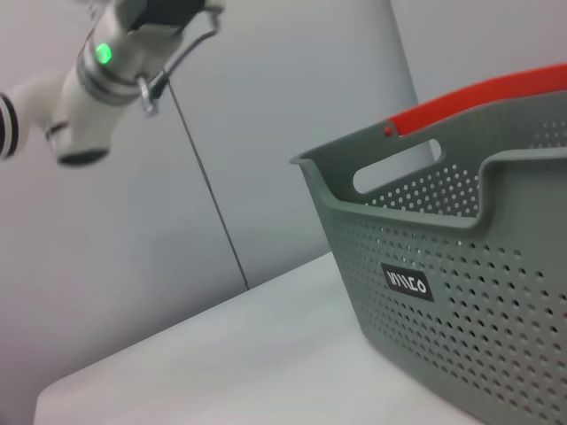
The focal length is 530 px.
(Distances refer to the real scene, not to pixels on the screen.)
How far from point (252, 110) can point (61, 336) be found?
1.432 feet

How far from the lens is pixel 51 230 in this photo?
762mm

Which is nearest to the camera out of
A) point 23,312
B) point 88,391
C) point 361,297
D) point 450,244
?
point 450,244

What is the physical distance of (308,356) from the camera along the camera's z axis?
555 mm

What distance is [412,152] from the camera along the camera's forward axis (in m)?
0.899

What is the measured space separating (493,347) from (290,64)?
606 millimetres

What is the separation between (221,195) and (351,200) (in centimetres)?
32.4

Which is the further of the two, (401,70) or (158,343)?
(401,70)

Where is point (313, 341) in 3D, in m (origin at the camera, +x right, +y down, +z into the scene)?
(0.027, 0.138, 0.582)

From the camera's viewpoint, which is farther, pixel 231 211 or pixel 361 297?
pixel 231 211

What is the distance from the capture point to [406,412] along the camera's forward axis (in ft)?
1.366

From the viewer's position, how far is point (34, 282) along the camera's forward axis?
76.4cm

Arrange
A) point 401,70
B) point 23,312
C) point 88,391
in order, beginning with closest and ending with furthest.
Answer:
point 88,391 → point 23,312 → point 401,70

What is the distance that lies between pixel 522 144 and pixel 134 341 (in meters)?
0.601

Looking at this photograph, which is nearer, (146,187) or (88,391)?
(88,391)

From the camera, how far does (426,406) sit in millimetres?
415

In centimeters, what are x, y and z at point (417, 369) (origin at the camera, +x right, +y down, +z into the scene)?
(10.2, 12.3, 42.7)

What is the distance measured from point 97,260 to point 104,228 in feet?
0.158

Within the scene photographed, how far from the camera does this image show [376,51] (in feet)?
2.823

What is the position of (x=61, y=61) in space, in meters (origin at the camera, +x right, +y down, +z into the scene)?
(-0.307, -0.207, 0.734)

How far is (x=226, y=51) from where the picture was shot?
0.796 meters

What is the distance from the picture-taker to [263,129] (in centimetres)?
83.2

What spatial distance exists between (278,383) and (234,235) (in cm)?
35.6
